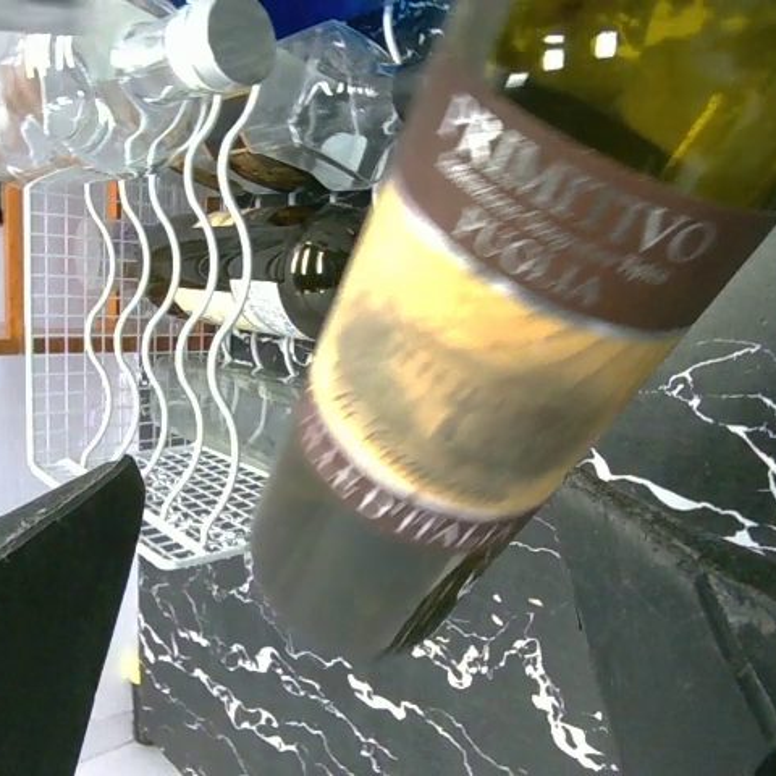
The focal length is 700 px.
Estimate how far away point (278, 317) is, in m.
0.369
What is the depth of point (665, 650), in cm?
9.5
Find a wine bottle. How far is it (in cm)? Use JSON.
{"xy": [626, 125], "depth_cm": 11.0}
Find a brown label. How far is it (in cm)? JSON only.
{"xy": [616, 251], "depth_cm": 11.8}
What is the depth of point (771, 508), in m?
0.261
